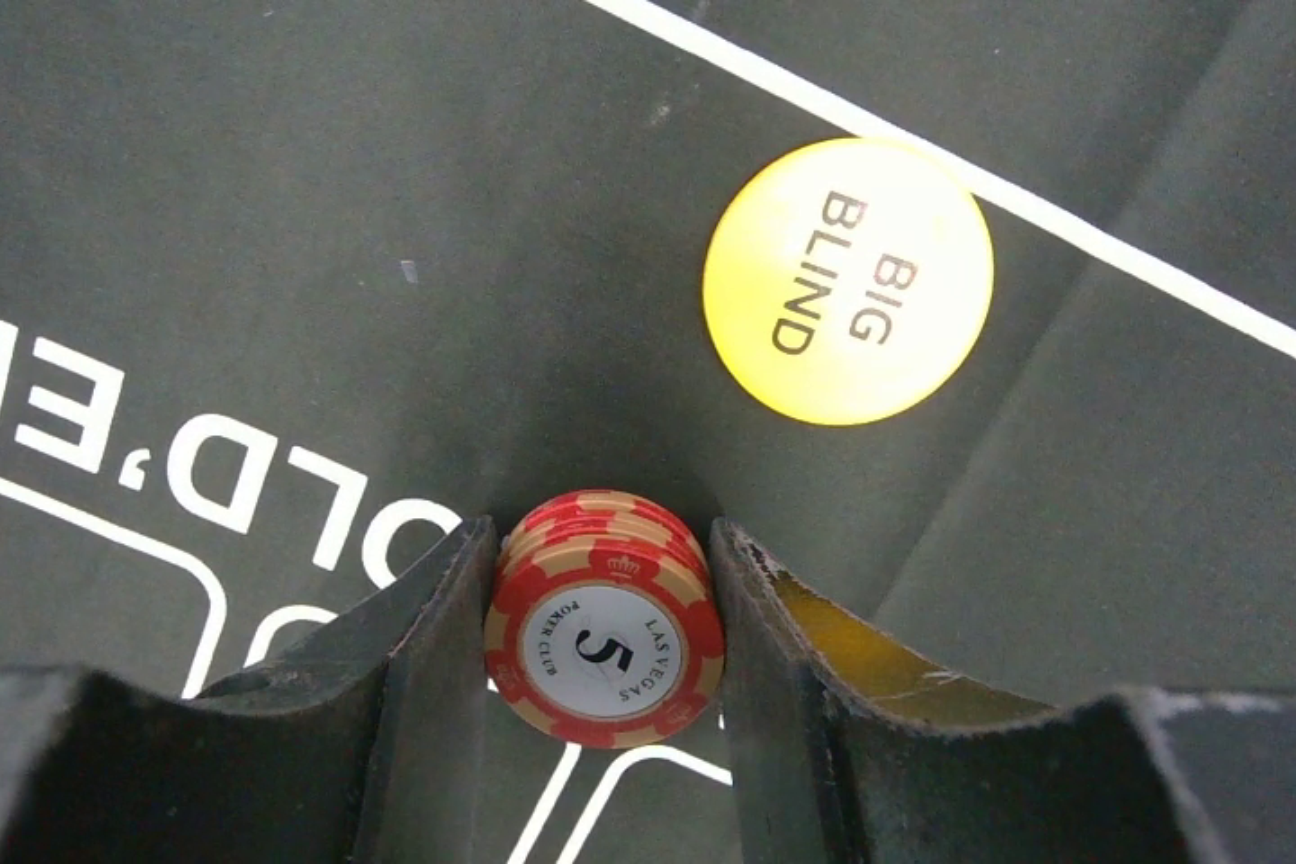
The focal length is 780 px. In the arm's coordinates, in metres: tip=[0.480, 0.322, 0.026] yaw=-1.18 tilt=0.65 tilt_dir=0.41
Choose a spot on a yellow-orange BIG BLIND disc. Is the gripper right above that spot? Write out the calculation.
Yellow-orange BIG BLIND disc: at (848, 279)
Going straight down, the gripper lands at: (602, 581)
Error right in the image ≈ 0.043 m
Error up in the image ≈ 0.056 m
Image right, in the arm's axes = (cos(yaw), sin(yaw)) = (cos(-1.18), sin(-1.18)) = (0.381, -0.925)
Image up, in the arm's axes = (-sin(yaw), cos(yaw)) = (0.925, 0.381)
Move = error right · image right + error up · image up = 0.043 · (0.381, -0.925) + 0.056 · (0.925, 0.381) = (0.068, -0.018) m
Goal = tip + move = (0.480, 0.322) + (0.068, -0.018) = (0.548, 0.304) m
Length of the move = √(0.068² + (-0.018)²) = 0.070 m
Lined up (within 0.02 m)? 0.070 ≥ 0.02, so no
